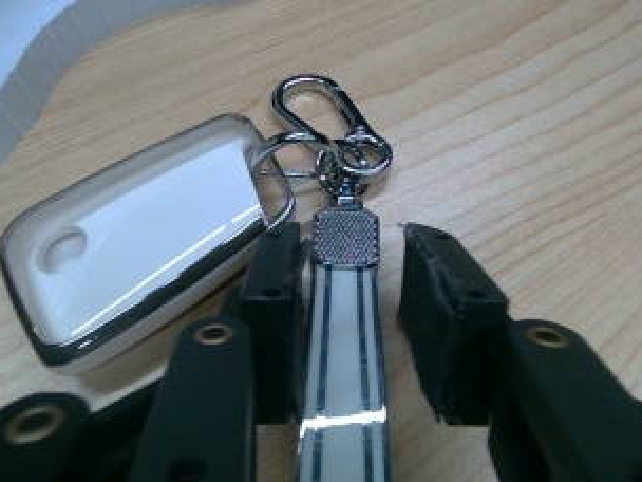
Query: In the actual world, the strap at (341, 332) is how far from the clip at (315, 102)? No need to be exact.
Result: 0.08 metres
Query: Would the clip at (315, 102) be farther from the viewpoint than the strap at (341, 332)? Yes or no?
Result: Yes
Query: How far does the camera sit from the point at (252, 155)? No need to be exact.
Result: 0.11 metres
